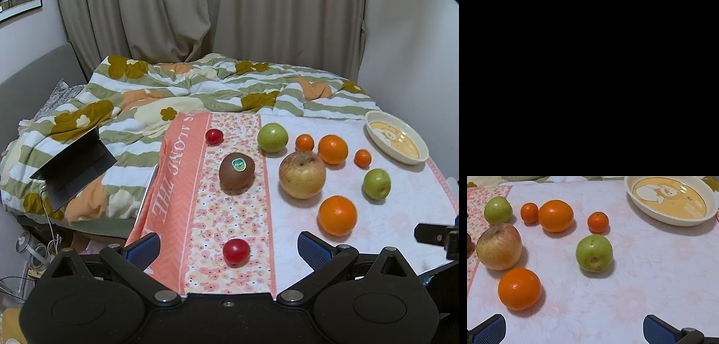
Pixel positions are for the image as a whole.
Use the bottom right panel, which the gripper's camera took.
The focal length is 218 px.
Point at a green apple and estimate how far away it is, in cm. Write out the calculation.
Pixel: (594, 253)
Opposite edges: (592, 234), (596, 273)
Span in the image = √((596 - 592)² + (273 - 234)²) = 39 px
True span ≈ 5.4 cm
Depth = focal length × true span / span in the image = 218 × 5.4 / 39 = 30.2 cm
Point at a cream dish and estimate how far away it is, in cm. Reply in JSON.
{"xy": [712, 209], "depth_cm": 36.0}
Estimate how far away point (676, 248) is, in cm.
33.6
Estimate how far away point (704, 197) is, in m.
0.40
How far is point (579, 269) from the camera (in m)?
0.33
